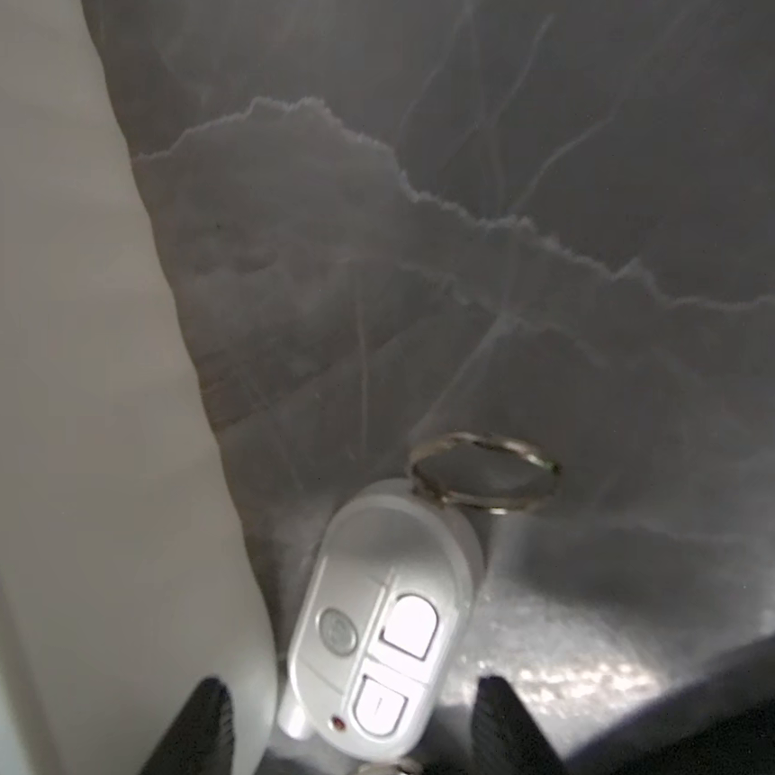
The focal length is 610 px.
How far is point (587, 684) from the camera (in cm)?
10.8
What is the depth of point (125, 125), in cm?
12.7
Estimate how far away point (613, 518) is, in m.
0.101
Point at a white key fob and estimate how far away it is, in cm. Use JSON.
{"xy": [393, 584], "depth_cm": 10.8}
